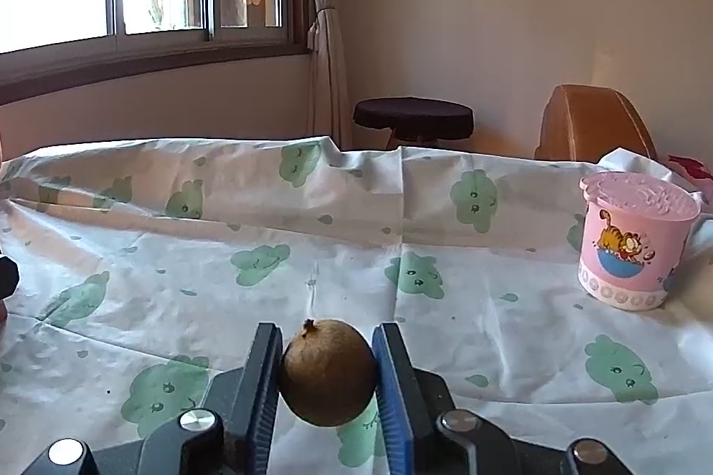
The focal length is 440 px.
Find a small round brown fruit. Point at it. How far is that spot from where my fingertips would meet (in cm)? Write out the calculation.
Where the fingertips would meet: pixel (326, 344), depth ≈ 12.9 cm
Small round brown fruit: pixel (327, 372), depth ≈ 10.2 cm
Forward = object depth − fingertip depth = 10.2 − 12.9 = -2.7 cm
Right of the fingertips ≈ 0.0 cm
Down from the fingertips ≈ 0.0 cm
Straight-line distance = √(forward² + right² + down²) = √((-2.7)² + 0.0² + 0.0²) = 2.7 cm
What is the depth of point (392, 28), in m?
2.347
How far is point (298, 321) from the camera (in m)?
0.280
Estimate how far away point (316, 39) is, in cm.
225.6
